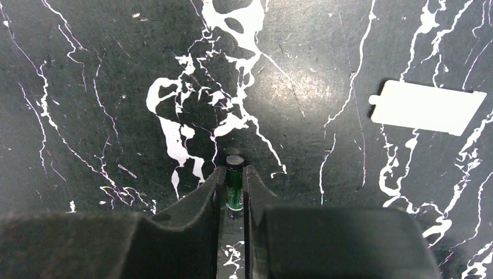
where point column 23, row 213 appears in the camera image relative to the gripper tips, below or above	below
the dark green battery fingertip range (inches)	0.3
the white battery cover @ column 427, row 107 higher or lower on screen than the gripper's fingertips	higher
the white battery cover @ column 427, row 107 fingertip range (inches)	4.6
